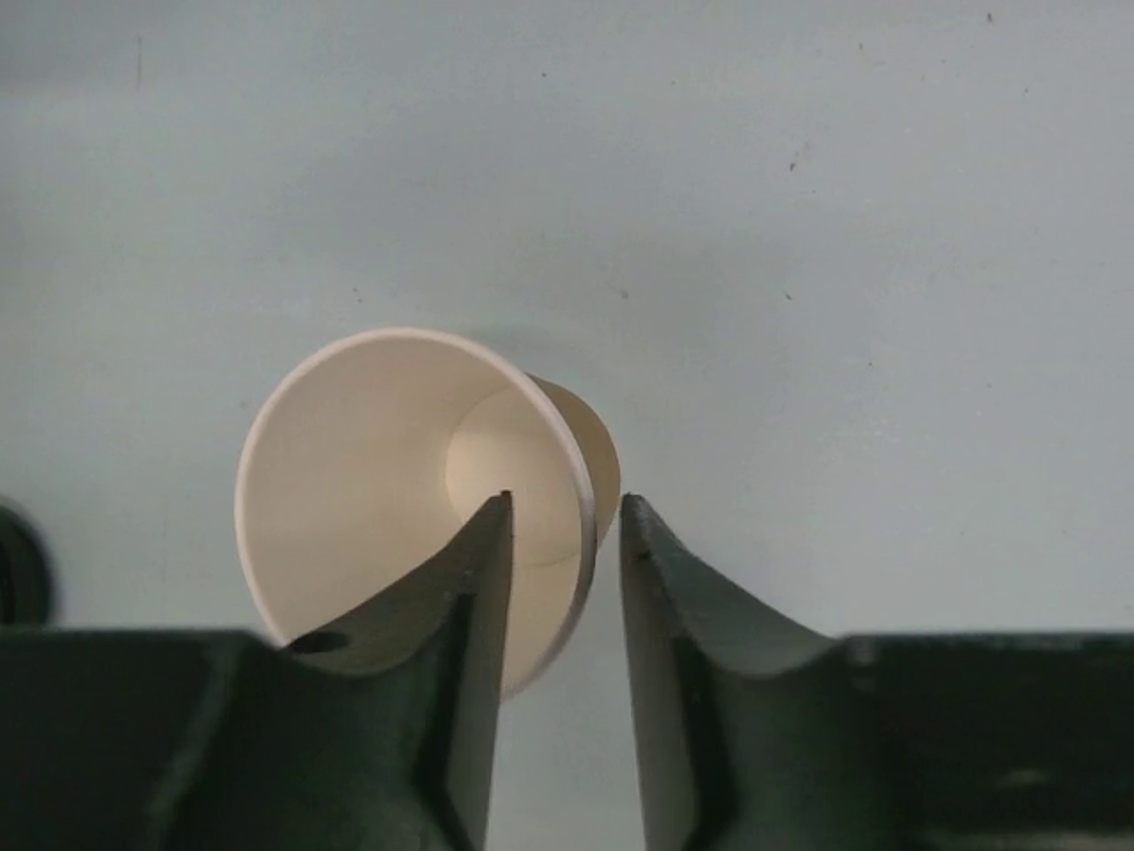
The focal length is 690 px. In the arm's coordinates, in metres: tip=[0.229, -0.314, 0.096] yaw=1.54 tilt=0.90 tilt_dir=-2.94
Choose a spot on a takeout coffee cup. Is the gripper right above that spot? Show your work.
Takeout coffee cup: pixel (399, 426)
Spot straight below the gripper: (639, 479)
Gap right in the picture ≈ -0.065 m
Gap up in the picture ≈ 0.018 m
Picture right, in the arm's axes = (cos(yaw), sin(yaw)) = (cos(1.54), sin(1.54)) = (0.031, 1.000)
Picture up, in the arm's axes = (-sin(yaw), cos(yaw)) = (-1.000, 0.031)
Move = gap right × picture right + gap up × picture up = -0.065 × (0.031, 1.000) + 0.018 × (-1.000, 0.031) = (-0.020, -0.064) m
New position = tip + move = (0.229, -0.314) + (-0.020, -0.064) = (0.209, -0.378) m
Distance to move = √((-0.020)² + (-0.064)²) = 0.067 m
Lined up (within 0.02 m)? 0.067 ≥ 0.02, so no
